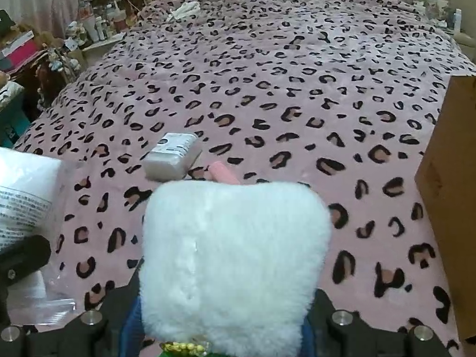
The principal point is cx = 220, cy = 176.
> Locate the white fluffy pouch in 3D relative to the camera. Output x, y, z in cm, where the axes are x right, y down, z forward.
0.6, 2.5, 8.2
